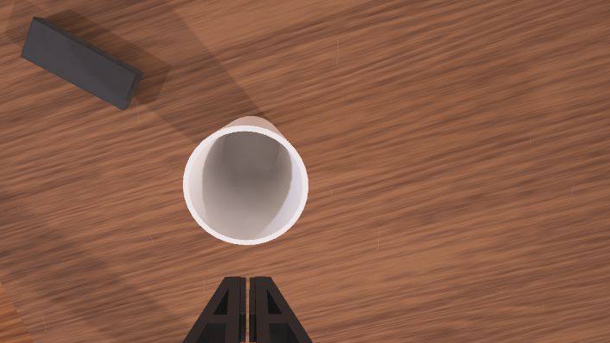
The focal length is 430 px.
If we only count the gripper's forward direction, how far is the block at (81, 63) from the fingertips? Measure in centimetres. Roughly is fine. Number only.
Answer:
20
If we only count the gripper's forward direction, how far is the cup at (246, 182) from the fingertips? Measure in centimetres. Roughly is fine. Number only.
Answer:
18
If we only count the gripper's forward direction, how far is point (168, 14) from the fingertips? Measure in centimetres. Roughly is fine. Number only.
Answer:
22
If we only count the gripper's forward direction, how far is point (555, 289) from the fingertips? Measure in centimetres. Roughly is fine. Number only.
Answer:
17
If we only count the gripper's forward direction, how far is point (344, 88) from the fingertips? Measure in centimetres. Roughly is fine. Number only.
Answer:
20
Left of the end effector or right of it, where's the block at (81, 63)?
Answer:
left
